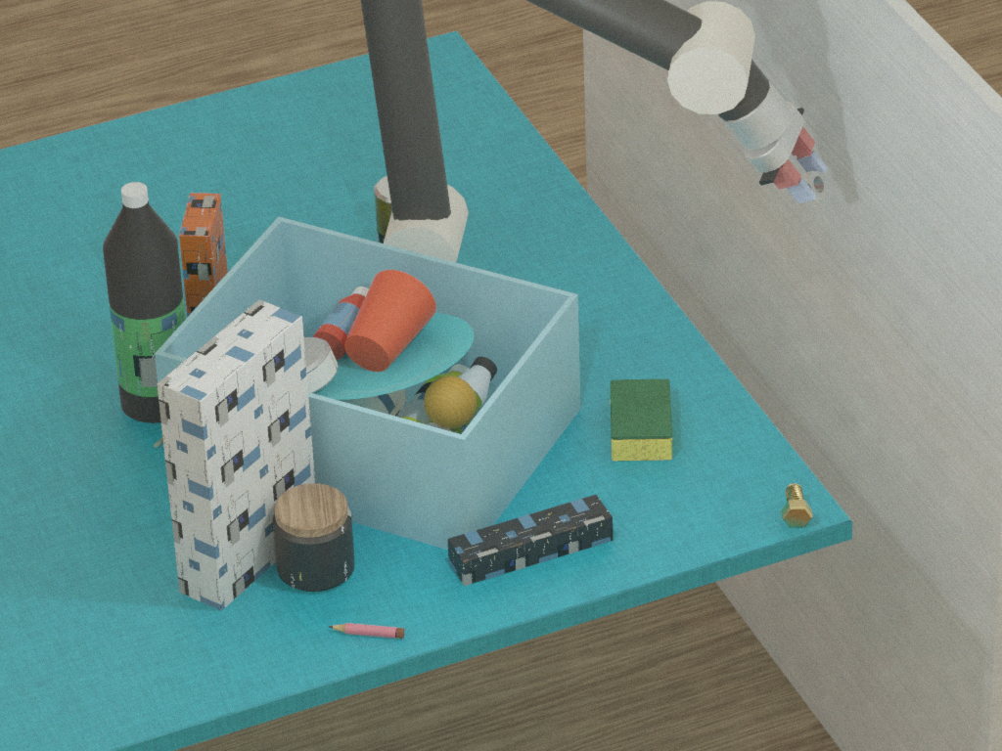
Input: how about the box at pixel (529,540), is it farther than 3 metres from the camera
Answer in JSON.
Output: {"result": true}
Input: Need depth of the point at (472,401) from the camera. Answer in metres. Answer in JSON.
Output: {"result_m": 4.53}
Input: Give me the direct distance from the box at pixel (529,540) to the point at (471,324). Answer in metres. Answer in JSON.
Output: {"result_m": 0.35}
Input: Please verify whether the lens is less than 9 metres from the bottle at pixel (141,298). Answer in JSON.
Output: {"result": true}
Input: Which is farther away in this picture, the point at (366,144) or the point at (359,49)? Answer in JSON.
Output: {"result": "point at (359,49)"}
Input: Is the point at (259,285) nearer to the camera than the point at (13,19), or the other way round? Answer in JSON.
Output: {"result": "point at (259,285)"}
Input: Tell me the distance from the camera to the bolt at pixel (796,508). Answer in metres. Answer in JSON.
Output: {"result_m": 4.49}
